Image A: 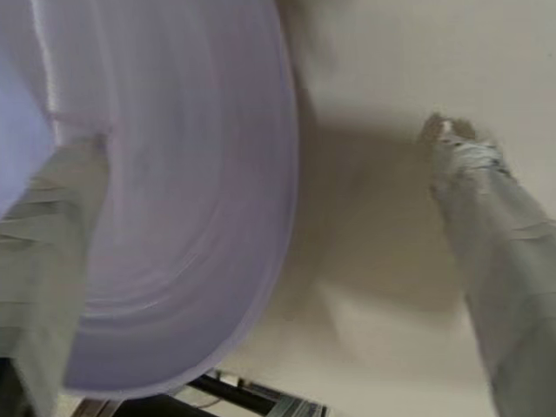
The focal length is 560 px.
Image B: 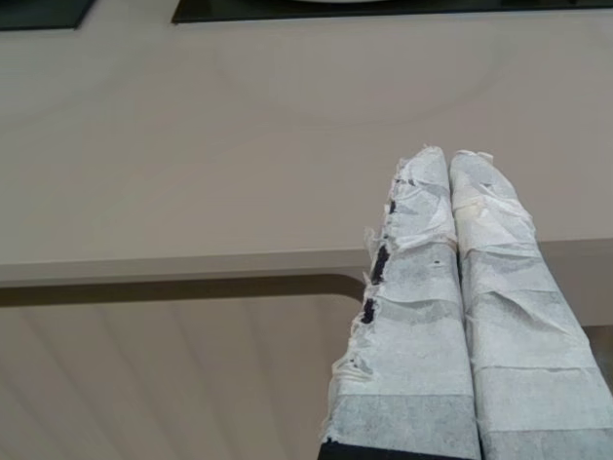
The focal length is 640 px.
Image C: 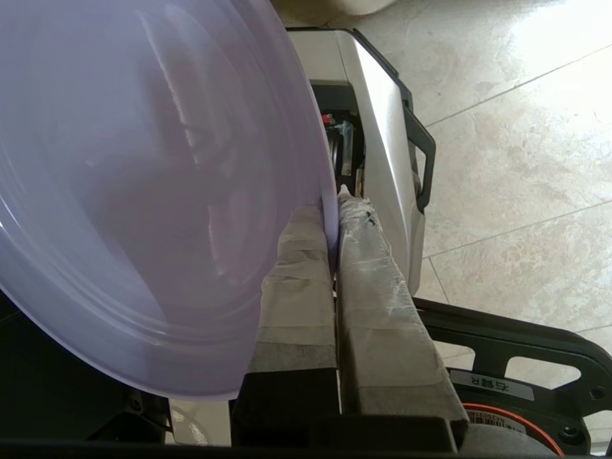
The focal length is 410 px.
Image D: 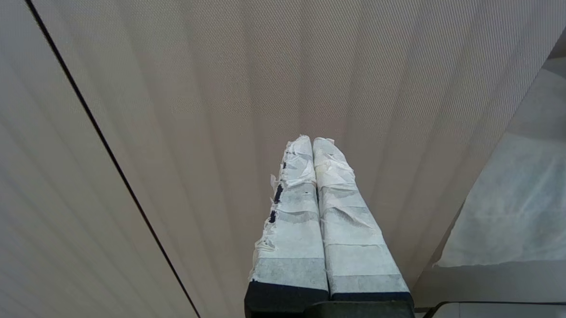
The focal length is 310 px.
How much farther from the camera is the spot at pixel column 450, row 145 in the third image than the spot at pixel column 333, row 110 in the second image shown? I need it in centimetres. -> 53.7 cm
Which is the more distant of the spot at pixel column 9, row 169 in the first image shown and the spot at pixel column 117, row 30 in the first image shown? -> the spot at pixel column 9, row 169 in the first image shown
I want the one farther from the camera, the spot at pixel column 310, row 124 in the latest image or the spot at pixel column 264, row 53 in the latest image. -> the spot at pixel column 310, row 124 in the latest image
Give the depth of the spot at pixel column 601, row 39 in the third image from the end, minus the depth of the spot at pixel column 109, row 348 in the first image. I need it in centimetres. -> 30.7 cm
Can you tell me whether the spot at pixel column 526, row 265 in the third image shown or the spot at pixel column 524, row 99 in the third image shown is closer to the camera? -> the spot at pixel column 524, row 99 in the third image shown
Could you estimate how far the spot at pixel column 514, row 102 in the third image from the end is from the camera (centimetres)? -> approximately 43.9 cm
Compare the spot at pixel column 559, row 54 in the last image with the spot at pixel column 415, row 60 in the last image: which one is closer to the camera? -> the spot at pixel column 415, row 60 in the last image
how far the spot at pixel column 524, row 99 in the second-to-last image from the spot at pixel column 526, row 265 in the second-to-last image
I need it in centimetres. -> approximately 40.8 cm
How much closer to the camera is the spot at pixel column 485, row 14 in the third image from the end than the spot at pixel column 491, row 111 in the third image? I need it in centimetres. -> 40.2 cm
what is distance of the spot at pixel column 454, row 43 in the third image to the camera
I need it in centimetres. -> approximately 90.3 cm
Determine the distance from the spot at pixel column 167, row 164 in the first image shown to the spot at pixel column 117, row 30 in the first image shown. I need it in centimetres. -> approximately 4.4 cm
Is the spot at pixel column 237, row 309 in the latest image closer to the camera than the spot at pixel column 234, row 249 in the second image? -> no
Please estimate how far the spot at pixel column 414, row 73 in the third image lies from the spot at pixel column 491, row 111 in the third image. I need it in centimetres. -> approximately 19.4 cm
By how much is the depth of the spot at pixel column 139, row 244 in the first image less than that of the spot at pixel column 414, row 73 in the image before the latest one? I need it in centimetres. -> 77.6 cm
